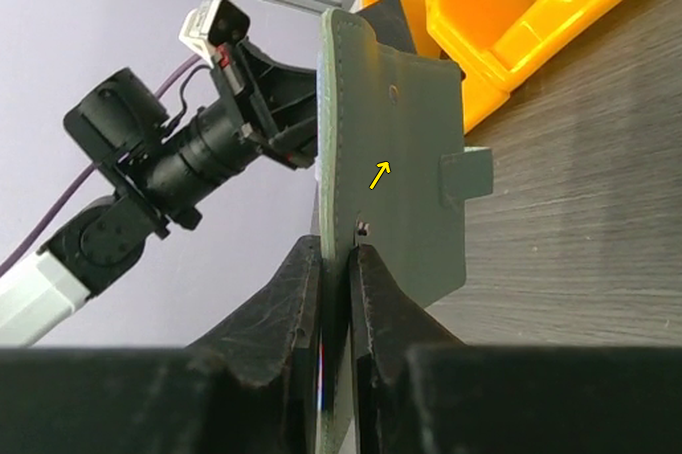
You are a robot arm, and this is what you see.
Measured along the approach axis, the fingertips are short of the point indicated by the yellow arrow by 2.4 cm.
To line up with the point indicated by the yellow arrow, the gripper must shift right.
